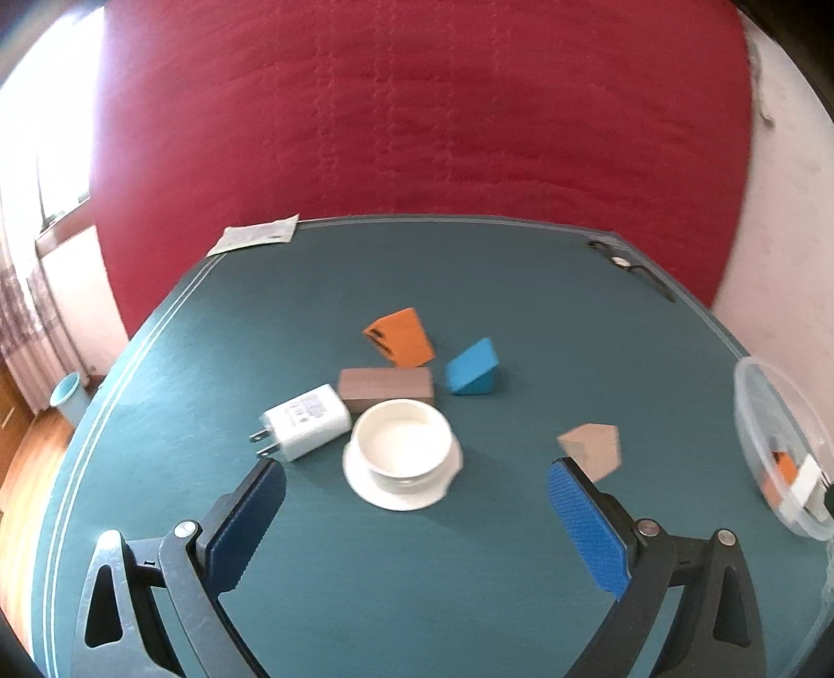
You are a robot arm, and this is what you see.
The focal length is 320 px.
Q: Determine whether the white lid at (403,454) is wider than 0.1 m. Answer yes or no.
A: No
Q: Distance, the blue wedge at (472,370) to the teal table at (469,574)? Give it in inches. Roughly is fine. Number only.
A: 5
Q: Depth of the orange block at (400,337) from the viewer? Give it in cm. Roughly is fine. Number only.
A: 23
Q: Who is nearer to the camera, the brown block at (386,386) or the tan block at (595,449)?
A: tan block
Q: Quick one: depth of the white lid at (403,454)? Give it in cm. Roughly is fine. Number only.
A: 16
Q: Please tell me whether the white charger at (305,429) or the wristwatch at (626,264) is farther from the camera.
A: wristwatch
